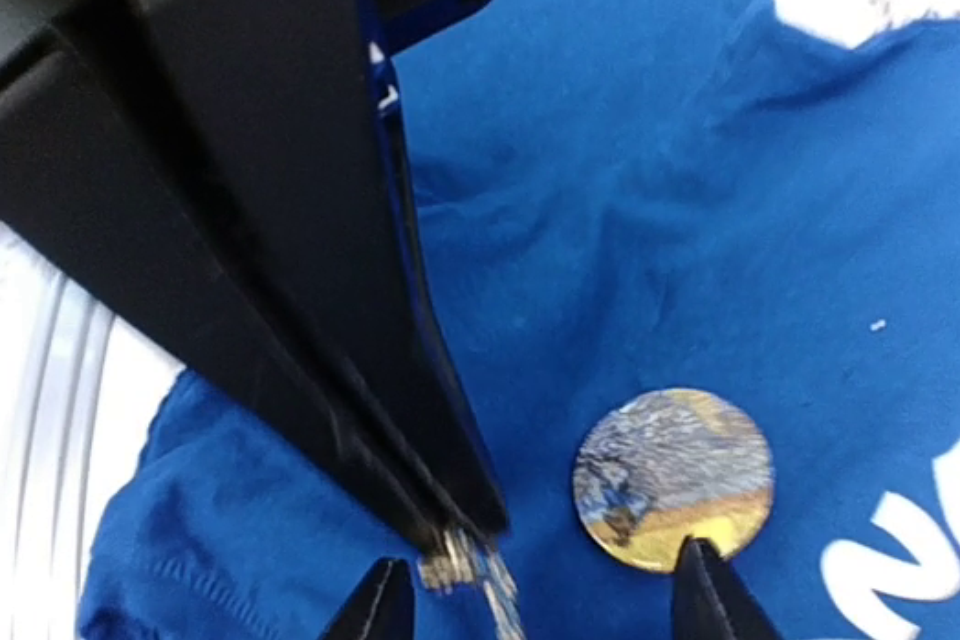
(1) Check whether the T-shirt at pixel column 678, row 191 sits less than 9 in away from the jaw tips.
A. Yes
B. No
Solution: A
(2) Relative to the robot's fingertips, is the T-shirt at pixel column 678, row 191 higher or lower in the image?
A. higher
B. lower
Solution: A
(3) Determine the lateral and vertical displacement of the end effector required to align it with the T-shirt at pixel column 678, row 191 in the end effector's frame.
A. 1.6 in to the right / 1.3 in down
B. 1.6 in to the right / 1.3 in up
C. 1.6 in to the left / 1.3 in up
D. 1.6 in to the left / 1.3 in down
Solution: B
